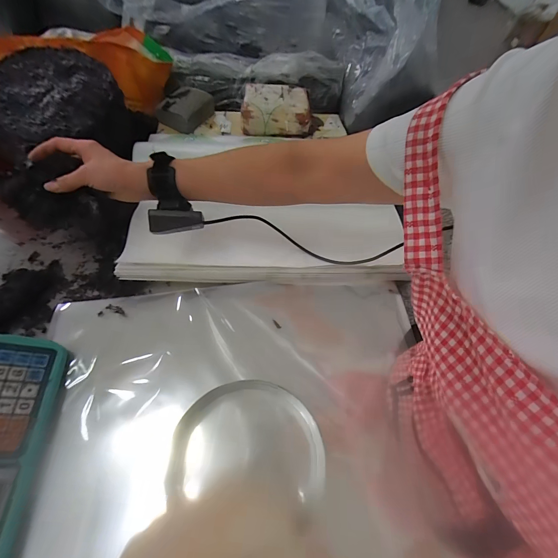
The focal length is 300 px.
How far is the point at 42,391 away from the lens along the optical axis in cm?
36.8

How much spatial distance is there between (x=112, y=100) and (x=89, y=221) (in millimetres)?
204

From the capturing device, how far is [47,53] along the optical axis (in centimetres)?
49.6

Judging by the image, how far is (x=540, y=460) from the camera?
0.18 meters

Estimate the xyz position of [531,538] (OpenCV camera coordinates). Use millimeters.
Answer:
(171, 176, 205)

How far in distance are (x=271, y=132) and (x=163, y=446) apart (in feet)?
2.03

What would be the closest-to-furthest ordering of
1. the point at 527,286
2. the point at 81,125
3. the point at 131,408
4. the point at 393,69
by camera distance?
the point at 527,286 → the point at 131,408 → the point at 81,125 → the point at 393,69

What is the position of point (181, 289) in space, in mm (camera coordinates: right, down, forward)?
(-154, 16, 477)

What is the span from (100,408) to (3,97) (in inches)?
19.49

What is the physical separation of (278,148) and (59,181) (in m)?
0.28

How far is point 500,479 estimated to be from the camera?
215 mm

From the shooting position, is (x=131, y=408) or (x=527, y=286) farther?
(x=131, y=408)

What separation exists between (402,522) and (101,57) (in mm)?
1045

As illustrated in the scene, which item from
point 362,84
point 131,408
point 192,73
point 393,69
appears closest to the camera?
point 131,408

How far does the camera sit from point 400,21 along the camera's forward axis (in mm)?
563

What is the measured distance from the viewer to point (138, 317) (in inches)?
17.83

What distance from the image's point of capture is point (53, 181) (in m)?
0.39

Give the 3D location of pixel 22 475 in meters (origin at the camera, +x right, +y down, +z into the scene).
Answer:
(-0.278, 0.212, 0.328)

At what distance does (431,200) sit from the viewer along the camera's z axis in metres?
0.24

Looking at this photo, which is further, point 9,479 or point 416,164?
point 9,479

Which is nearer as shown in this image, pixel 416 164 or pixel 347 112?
pixel 416 164

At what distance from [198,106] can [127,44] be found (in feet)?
0.75

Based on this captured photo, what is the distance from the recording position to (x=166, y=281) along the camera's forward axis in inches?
19.03
